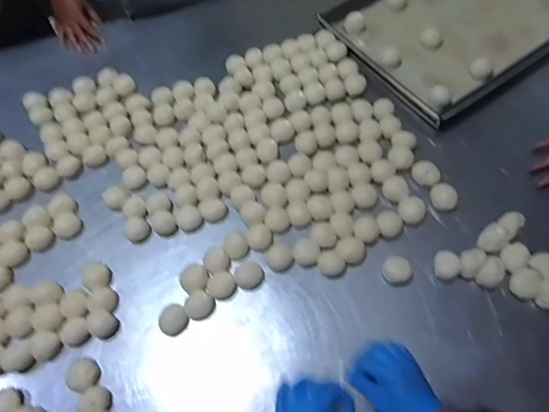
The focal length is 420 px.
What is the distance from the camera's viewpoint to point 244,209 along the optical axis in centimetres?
73.9

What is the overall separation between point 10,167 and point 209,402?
58.2 cm

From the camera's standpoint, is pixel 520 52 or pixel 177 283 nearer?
pixel 177 283

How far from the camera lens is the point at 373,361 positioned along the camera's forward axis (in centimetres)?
58.4

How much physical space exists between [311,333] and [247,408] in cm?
14.2

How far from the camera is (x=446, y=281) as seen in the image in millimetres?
676

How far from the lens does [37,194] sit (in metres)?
0.805

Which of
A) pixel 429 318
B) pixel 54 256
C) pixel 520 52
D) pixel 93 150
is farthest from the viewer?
pixel 520 52

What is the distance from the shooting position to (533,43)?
932 millimetres

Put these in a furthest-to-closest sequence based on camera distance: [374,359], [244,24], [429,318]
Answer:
[244,24]
[429,318]
[374,359]

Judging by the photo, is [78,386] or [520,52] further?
[520,52]

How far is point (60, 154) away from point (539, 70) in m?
0.961

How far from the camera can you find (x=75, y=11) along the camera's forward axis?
0.973 meters

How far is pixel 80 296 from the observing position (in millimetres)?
686

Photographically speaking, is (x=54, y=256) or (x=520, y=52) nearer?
(x=54, y=256)

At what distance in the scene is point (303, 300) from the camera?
676 mm

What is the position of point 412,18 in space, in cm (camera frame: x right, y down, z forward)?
(31.3, -42.6, 95.8)

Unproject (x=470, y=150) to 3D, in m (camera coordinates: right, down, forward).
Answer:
(0.369, -0.104, 0.796)

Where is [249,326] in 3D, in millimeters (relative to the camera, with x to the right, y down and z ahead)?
(-39, 190, 665)

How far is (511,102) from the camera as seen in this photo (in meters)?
0.825

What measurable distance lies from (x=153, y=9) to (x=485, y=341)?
3.198ft

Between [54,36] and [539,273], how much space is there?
43.30 inches

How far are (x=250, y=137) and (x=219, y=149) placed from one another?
0.212 ft
